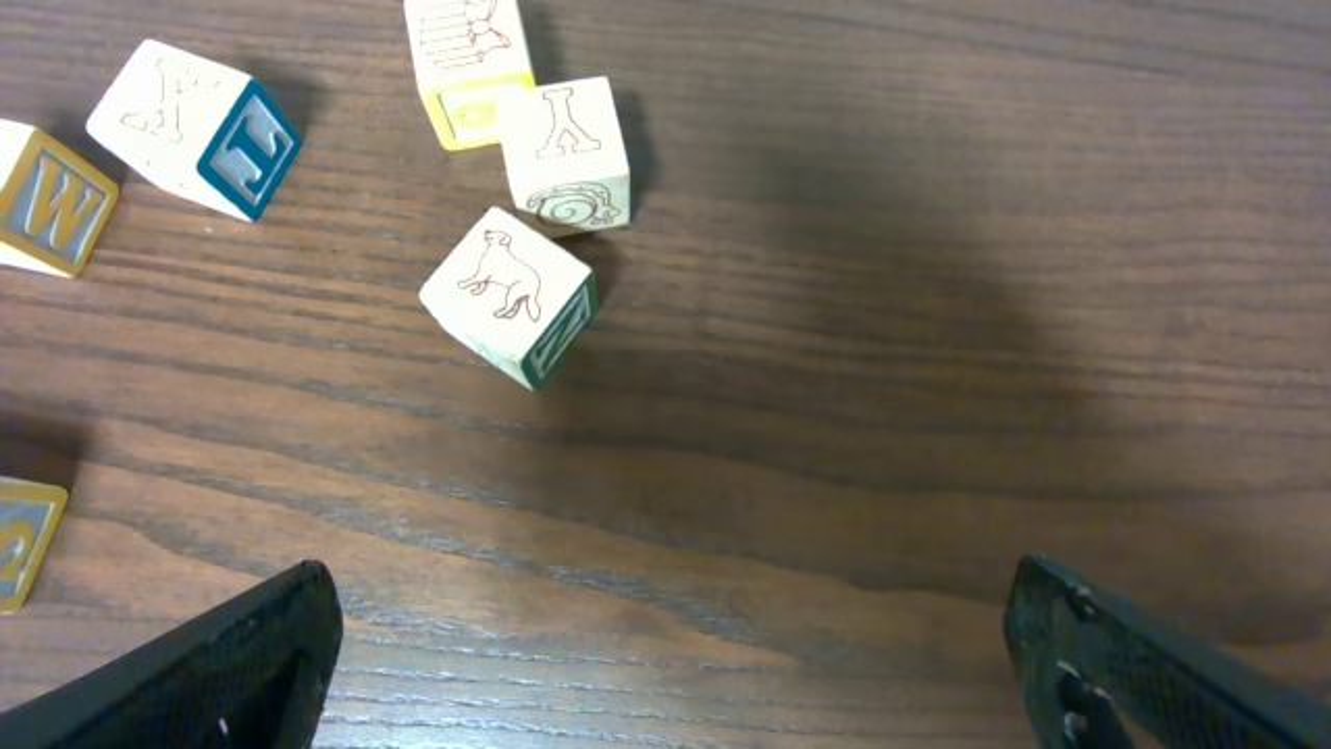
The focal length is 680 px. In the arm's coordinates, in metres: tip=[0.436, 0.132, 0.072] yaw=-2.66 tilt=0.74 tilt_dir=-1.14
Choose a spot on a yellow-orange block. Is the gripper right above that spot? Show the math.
Yellow-orange block: at (57, 196)
Spot straight below the gripper: (645, 605)
Gap right in the image ≈ -0.155 m
Gap up in the image ≈ 0.099 m
Image right, in the arm's axes = (cos(yaw), sin(yaw)) = (cos(-2.66), sin(-2.66)) = (-0.886, -0.463)
Image up, in the arm's axes = (-sin(yaw), cos(yaw)) = (0.463, -0.886)
Move = gap right * image right + gap up * image up = -0.155 * (-0.886, -0.463) + 0.099 * (0.463, -0.886) = (0.183, -0.016) m
Target = tip + move = (0.436, 0.132) + (0.183, -0.016) = (0.619, 0.116) m
Distance to move = sqrt(0.183^2 + (-0.016)^2) = 0.184 m
Lined up (within 0.02 m)? 0.184 >= 0.02, so no
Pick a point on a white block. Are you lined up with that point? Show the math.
White block: at (566, 157)
Spot straight below the gripper: (645, 605)
Gap right in the image ≈ -0.022 m
Gap up in the image ≈ 0.105 m
Image right, in the arm's axes = (cos(yaw), sin(yaw)) = (cos(-2.66), sin(-2.66)) = (-0.886, -0.463)
Image up, in the arm's axes = (-sin(yaw), cos(yaw)) = (0.463, -0.886)
Move = gap right * image right + gap up * image up = -0.022 * (-0.886, -0.463) + 0.105 * (0.463, -0.886) = (0.068, -0.083) m
Target = tip + move = (0.436, 0.132) + (0.068, -0.083) = (0.504, 0.049) m
Distance to move = sqrt(0.068^2 + (-0.083)^2) = 0.107 m
Lined up (within 0.02 m)? 0.107 >= 0.02, so no
